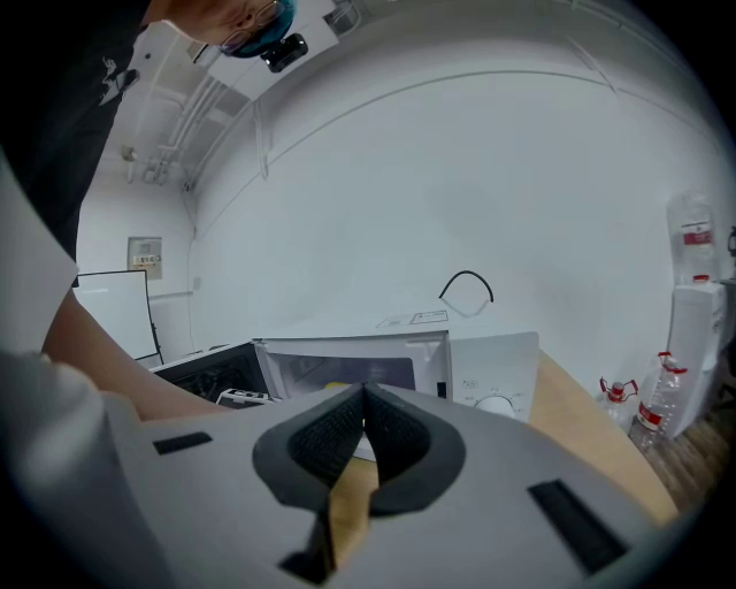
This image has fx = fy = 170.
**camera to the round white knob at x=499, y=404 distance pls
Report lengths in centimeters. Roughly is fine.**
11

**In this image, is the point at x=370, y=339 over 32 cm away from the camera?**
no

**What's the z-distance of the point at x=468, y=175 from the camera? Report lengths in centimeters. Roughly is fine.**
55

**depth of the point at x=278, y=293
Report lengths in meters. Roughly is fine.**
0.99

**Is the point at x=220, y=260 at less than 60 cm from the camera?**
no

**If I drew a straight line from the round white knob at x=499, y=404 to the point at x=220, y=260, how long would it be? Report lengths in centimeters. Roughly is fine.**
191

